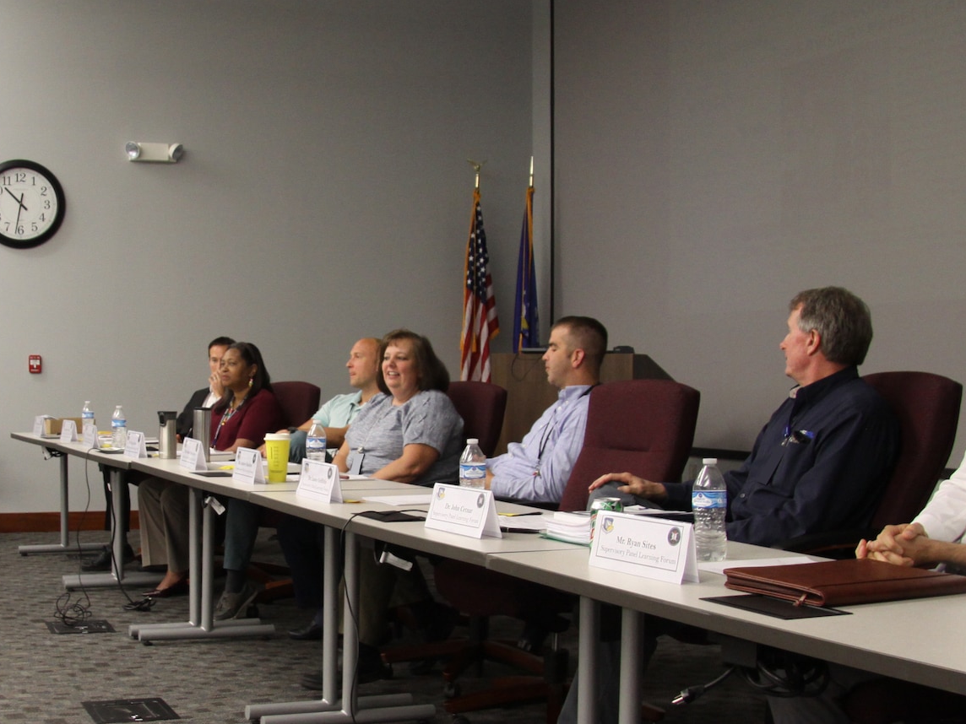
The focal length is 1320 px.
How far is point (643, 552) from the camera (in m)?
2.277
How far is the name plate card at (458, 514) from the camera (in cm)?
287.1
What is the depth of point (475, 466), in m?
3.314
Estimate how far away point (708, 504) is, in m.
2.430
